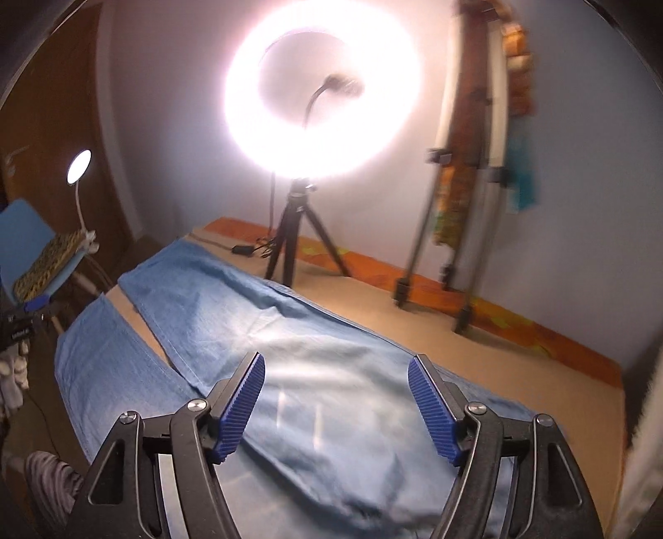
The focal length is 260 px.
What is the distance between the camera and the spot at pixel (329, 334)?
Approximately 37.8 centimeters.

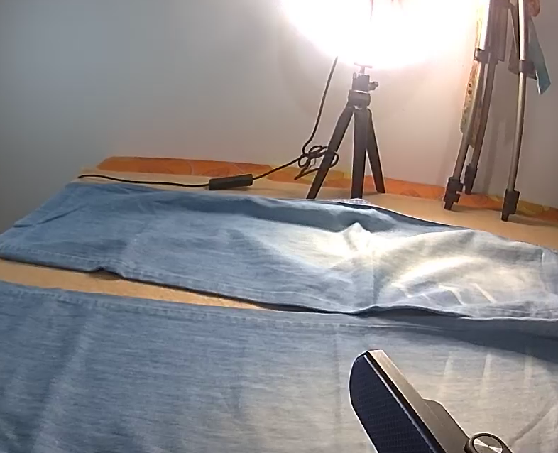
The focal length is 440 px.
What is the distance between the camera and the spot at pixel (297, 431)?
Approximately 27.5 centimeters.

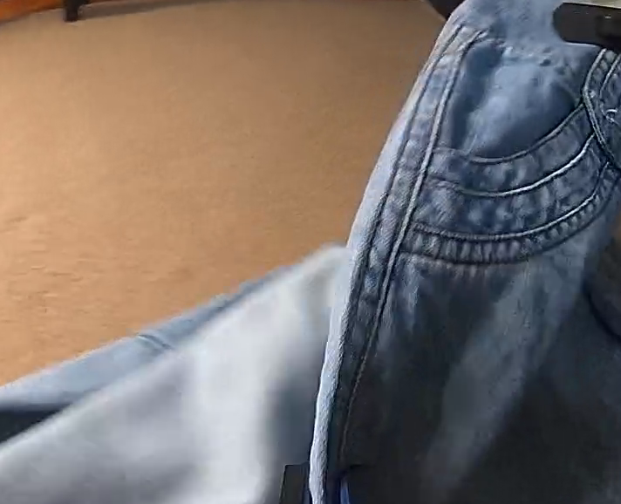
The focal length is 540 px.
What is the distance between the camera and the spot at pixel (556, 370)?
Approximately 19.8 centimeters.

